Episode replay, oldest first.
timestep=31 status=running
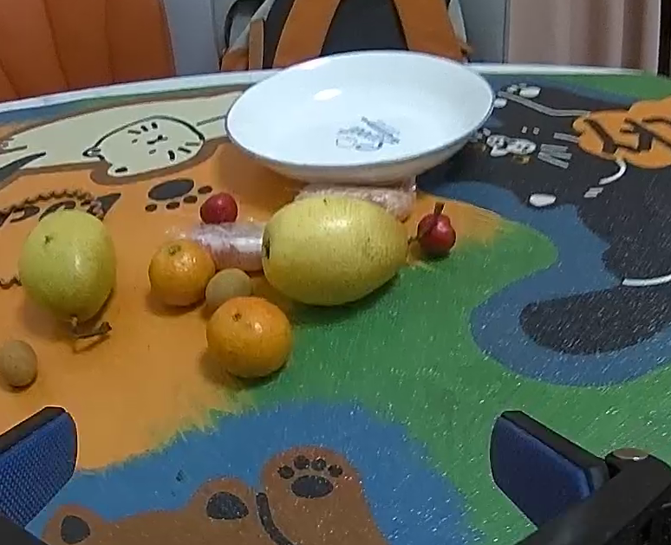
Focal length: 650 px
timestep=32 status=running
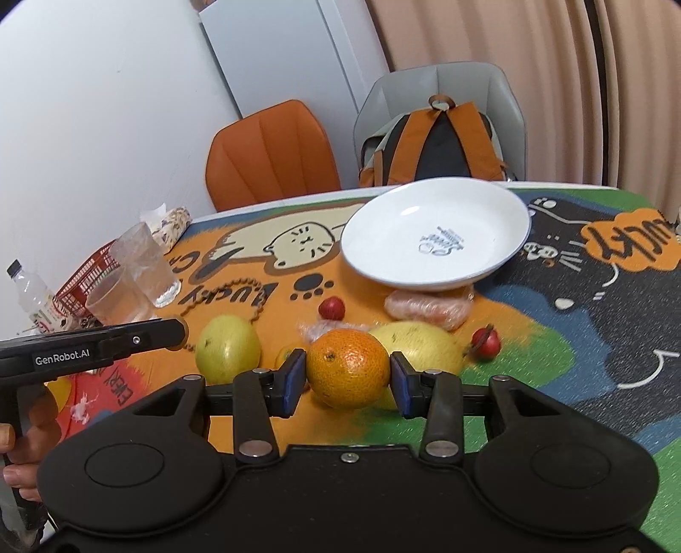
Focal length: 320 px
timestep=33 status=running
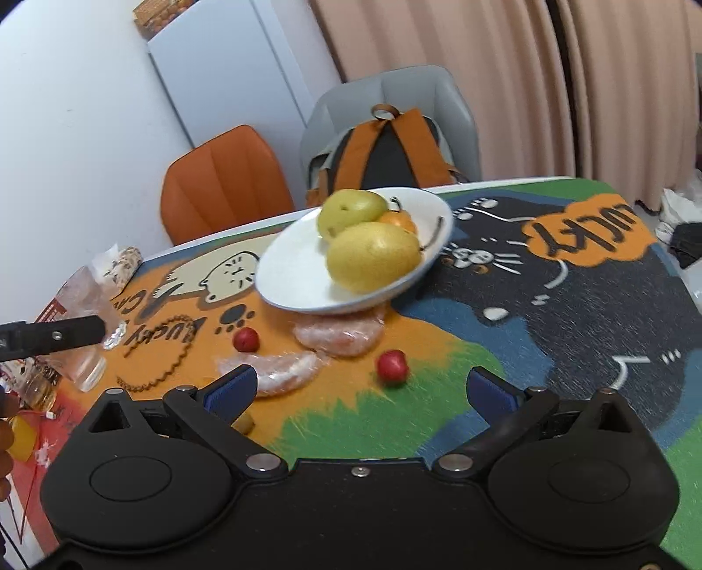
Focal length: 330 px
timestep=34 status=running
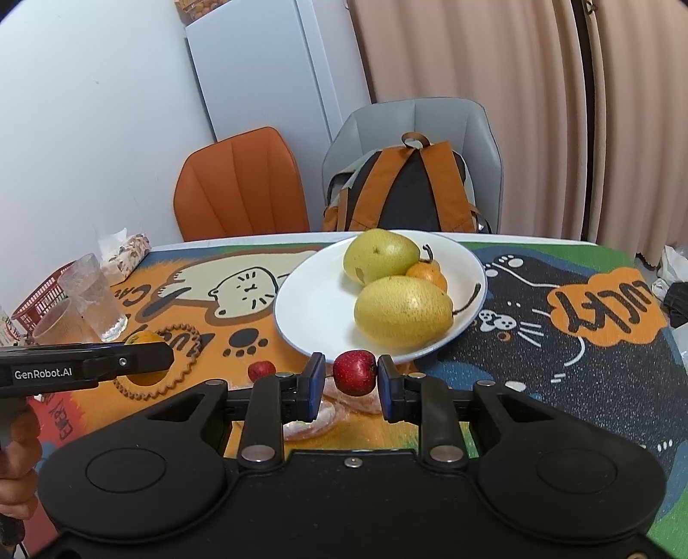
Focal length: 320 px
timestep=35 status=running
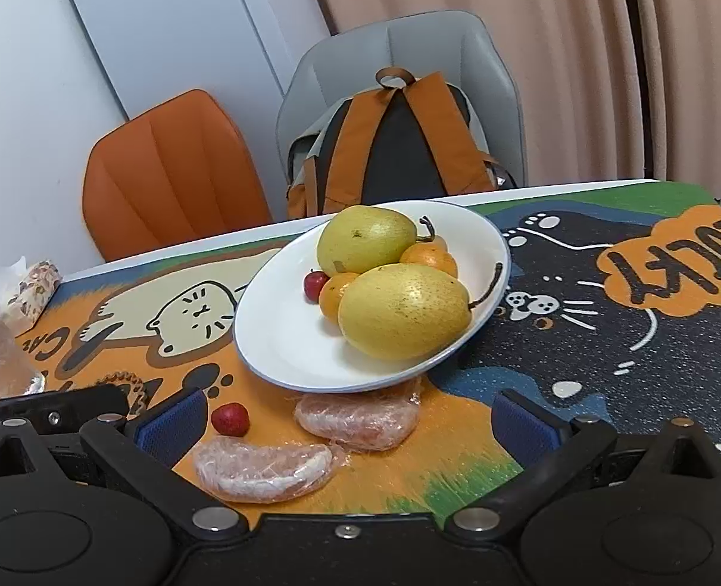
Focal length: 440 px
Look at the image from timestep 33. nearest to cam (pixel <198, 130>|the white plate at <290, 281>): The white plate at <290, 281>
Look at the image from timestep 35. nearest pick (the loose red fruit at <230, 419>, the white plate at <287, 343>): The loose red fruit
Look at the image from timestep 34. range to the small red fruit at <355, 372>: 0.124m
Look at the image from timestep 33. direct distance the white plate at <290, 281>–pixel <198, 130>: 1.097m
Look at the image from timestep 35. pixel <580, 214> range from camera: 0.360m
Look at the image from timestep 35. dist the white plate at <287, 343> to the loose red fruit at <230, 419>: 0.074m
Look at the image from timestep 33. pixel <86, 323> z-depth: 0.158m
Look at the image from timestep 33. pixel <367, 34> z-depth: 1.106m
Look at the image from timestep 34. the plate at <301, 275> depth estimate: 0.358m
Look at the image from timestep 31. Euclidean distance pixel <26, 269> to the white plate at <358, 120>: 0.298m
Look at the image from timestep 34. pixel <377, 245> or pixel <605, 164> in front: Pixel <377, 245>
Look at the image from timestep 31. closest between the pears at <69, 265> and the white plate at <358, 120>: The pears
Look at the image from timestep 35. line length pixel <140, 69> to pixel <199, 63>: 0.193m
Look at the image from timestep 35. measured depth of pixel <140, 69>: 0.996m
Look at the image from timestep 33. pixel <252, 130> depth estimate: 0.985m
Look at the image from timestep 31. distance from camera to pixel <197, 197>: 0.484m
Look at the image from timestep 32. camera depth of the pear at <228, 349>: 0.256m
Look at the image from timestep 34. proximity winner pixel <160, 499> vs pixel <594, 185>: Pixel <160, 499>
